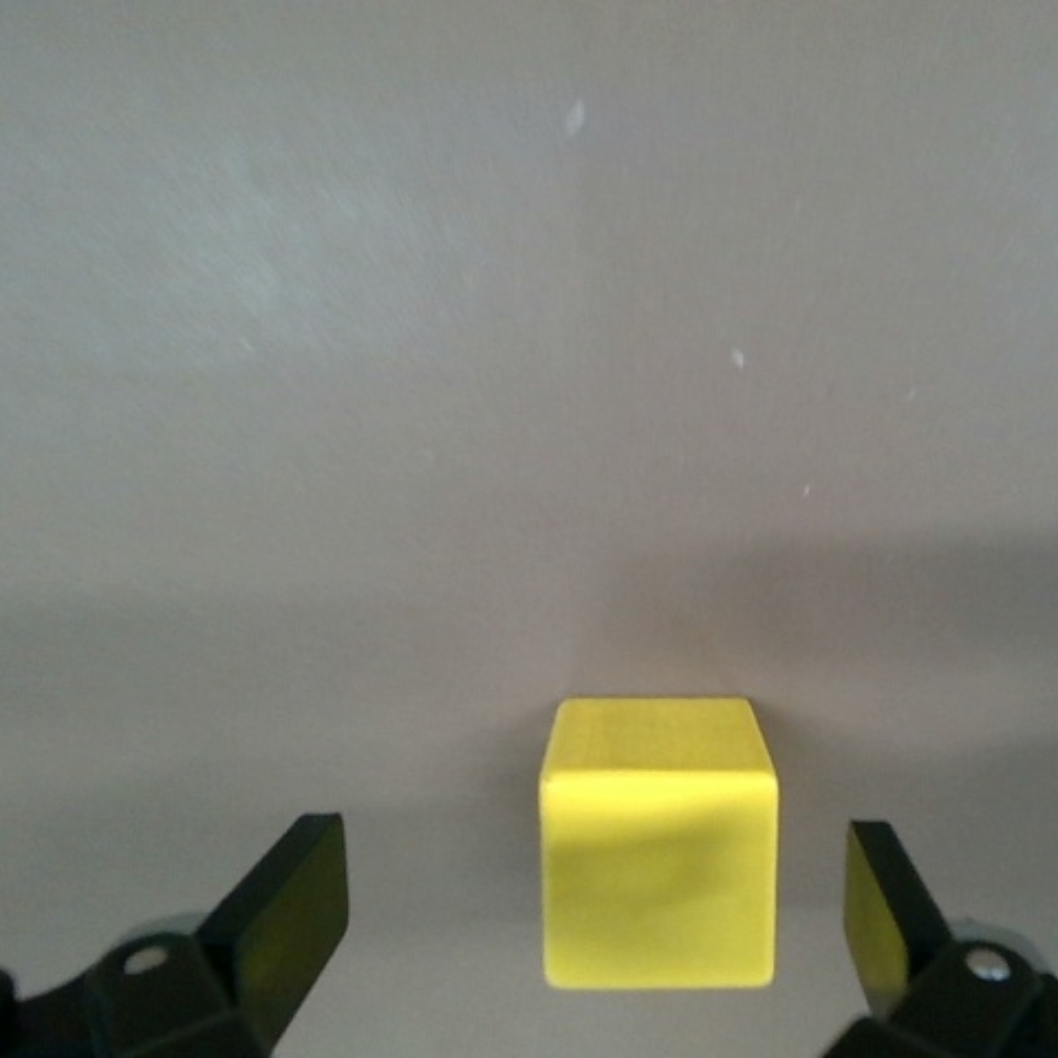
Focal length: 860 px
For the block, the width is 0.048 meters.
The block sits 0.179 meters from the camera.
